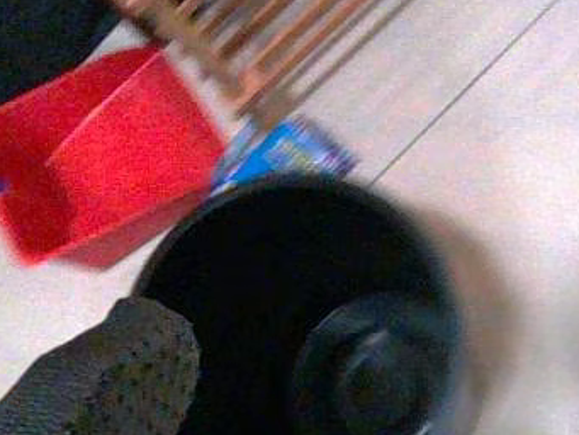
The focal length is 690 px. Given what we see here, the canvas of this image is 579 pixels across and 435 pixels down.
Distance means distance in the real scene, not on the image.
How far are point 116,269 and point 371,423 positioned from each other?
0.385m

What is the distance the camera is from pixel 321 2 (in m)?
0.748

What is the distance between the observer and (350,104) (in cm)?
80.7

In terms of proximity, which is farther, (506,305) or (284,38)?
(284,38)

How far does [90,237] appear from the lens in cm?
78.6

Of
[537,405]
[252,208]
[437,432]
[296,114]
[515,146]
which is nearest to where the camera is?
[437,432]

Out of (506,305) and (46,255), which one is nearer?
(506,305)

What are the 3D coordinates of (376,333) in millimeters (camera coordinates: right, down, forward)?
(89, 119, 692)

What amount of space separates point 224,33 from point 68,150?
0.863 feet

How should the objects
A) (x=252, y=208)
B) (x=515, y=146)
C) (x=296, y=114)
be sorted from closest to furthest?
1. (x=252, y=208)
2. (x=515, y=146)
3. (x=296, y=114)

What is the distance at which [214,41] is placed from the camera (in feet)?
3.000

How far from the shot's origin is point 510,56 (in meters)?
0.740

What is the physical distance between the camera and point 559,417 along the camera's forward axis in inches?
23.25

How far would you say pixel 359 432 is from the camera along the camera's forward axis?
0.665 meters

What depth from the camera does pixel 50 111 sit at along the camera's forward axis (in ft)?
3.067

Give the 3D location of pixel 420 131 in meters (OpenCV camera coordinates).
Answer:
(0.145, -0.094, 0.756)

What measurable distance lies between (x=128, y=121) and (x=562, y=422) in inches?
25.62

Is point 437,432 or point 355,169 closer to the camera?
point 437,432

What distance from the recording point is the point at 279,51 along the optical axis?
32.90 inches

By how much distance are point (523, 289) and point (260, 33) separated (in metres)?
0.459

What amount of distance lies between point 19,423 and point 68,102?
36.34 inches

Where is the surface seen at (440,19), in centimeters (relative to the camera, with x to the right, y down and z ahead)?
(17.5, -22.7, 79.3)

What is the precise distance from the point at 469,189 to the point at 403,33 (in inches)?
8.55
